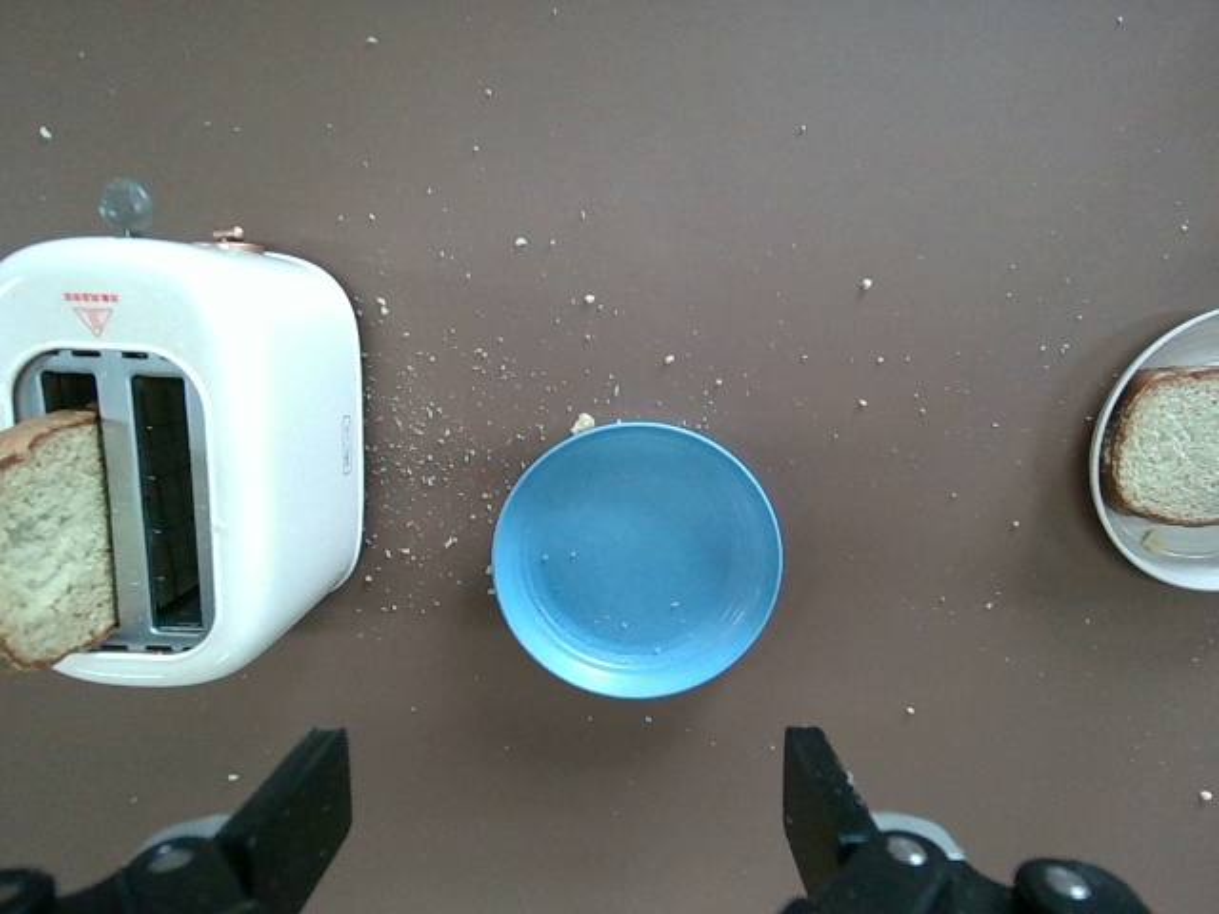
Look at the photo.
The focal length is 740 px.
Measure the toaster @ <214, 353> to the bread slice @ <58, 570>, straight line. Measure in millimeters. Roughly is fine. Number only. 120
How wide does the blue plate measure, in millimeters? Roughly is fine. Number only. 195
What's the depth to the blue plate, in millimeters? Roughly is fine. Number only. 521
